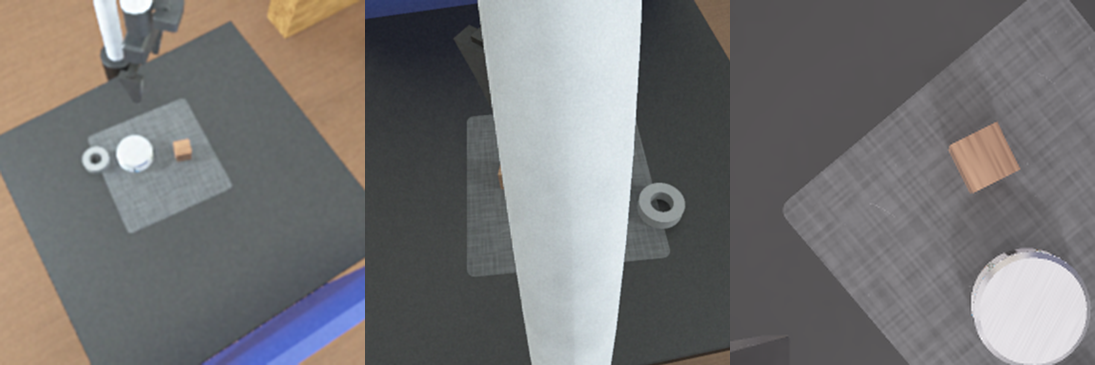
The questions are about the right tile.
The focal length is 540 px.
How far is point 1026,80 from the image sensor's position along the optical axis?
16.43 inches

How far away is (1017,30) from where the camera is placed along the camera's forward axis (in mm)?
419

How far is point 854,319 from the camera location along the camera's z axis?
419 millimetres

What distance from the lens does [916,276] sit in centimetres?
41.7

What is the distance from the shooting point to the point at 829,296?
0.420m

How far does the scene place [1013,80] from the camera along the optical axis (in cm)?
41.8

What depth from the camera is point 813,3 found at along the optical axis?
1.399 feet
